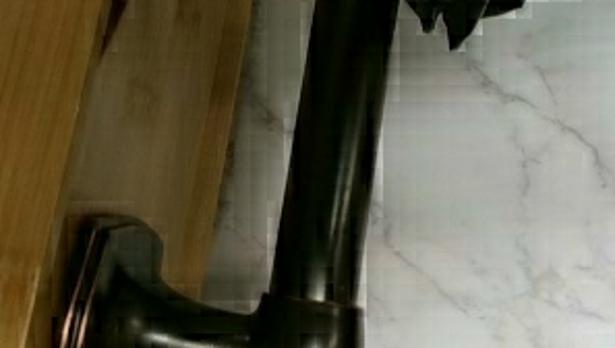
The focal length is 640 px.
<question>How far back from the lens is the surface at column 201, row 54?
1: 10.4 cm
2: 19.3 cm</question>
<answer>2</answer>
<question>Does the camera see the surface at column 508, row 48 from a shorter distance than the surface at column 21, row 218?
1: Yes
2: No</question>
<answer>2</answer>
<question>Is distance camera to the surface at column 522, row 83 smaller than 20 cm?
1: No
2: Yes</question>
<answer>1</answer>
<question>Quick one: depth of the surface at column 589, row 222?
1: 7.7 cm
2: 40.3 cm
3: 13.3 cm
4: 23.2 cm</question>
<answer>4</answer>
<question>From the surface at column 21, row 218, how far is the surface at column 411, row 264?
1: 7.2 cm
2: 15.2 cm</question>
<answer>2</answer>
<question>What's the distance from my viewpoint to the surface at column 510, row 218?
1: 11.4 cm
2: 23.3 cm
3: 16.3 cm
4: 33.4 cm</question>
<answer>2</answer>
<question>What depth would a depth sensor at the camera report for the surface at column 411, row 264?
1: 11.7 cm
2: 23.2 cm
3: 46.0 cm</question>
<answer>2</answer>
